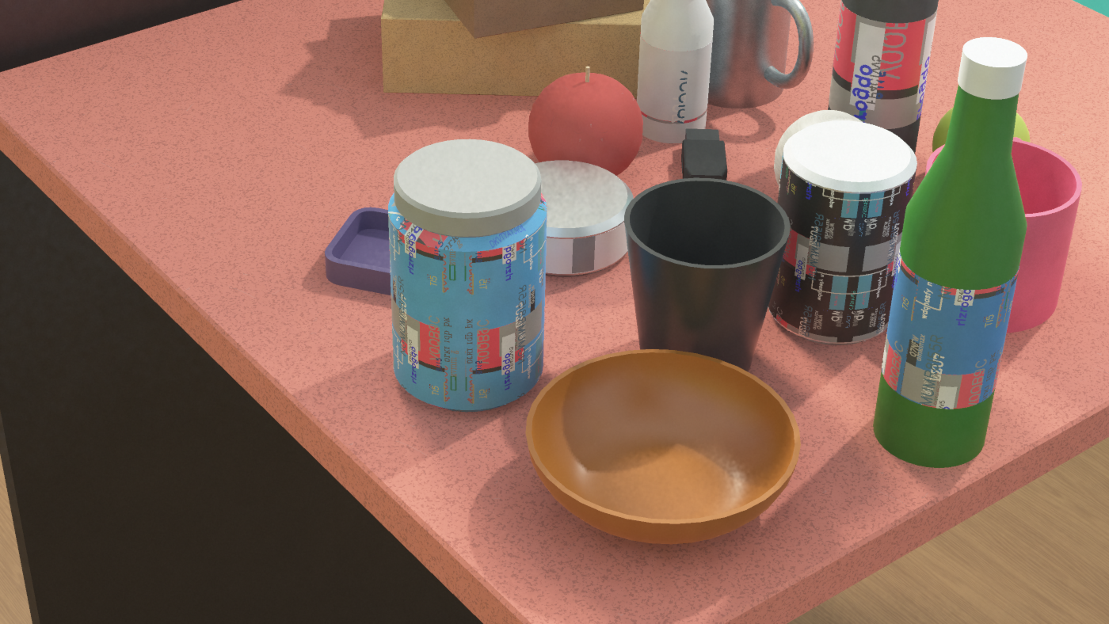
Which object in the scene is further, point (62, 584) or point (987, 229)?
point (62, 584)

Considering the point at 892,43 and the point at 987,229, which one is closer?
the point at 987,229

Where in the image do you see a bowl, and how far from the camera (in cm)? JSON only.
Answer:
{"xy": [662, 444], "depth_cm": 102.4}

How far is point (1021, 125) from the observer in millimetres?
1219

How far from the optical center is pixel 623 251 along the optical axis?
3.821 feet

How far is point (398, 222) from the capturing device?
998mm

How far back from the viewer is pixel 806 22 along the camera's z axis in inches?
49.90

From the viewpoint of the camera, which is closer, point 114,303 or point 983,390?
point 983,390

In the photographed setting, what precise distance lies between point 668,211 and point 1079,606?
4.112ft

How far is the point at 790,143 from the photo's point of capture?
107.4 cm

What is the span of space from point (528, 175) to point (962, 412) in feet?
0.84

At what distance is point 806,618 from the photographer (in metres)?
2.13

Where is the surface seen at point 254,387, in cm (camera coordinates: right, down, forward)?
(-17.0, 4.3, 109.3)

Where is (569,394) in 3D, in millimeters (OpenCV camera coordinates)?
(8, 44, 1019)

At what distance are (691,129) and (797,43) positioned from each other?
17.4cm

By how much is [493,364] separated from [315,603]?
889 mm

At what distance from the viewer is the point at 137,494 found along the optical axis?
1.64 m

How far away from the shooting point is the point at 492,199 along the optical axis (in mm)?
984

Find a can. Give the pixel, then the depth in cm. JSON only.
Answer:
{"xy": [841, 230], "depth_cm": 105.6}
